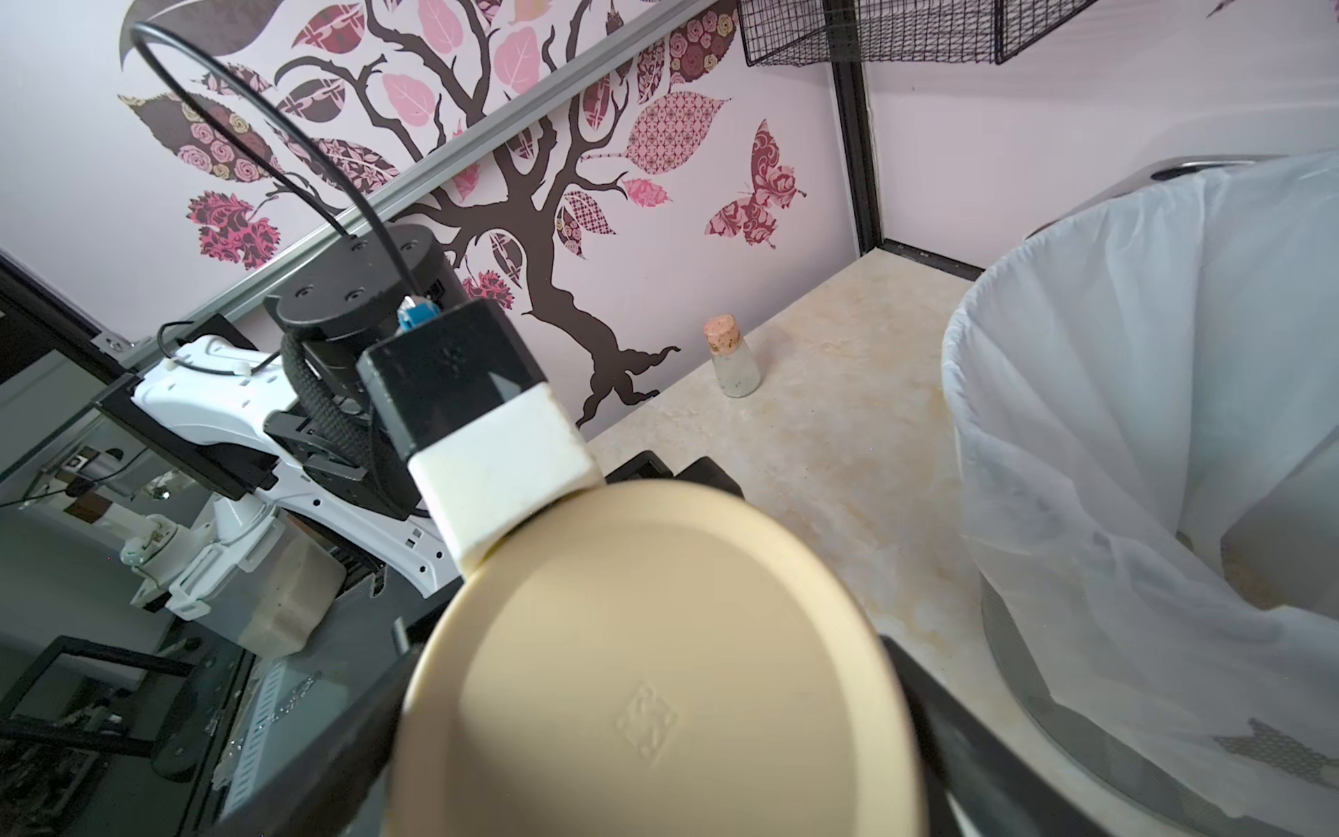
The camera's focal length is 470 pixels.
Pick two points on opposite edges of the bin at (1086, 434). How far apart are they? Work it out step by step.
True size: about 27.1 cm
Opposite edges: (1140, 189), (1140, 755)
Size in the image = 755 - 189 = 566 px
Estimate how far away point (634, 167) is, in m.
0.680
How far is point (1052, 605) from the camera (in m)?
0.191
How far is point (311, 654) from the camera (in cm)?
73.5
